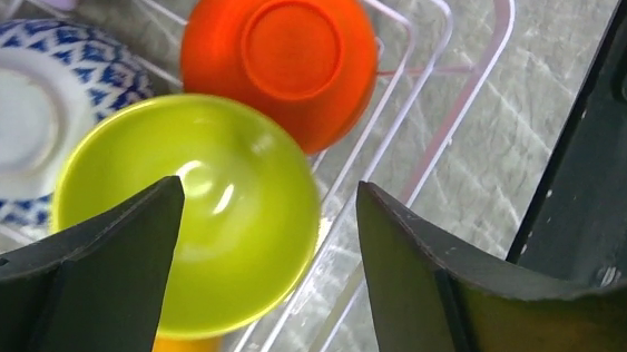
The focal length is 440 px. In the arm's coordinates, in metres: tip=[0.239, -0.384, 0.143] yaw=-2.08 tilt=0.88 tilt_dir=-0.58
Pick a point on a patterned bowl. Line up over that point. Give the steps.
Patterned bowl: at (18, 91)
Where the gripper would land: (263, 176)
Gap right in the image ≈ -0.108 m
Gap up in the image ≈ 0.036 m
Image right, in the arm's axes = (cos(yaw), sin(yaw)) = (cos(-2.08), sin(-2.08)) = (-0.487, -0.873)
Image up, in the arm's axes = (-sin(yaw), cos(yaw)) = (0.873, -0.487)
Move = gap right · image right + gap up · image up = -0.108 · (-0.487, -0.873) + 0.036 · (0.873, -0.487) = (0.084, 0.077) m
New position = tip + move = (0.239, -0.384) + (0.084, 0.077) = (0.323, -0.307) m
Length of the move = √(0.084² + 0.077²) = 0.114 m
Lined up before the move (within 0.02 m)? 0.114 ≥ 0.02, so no
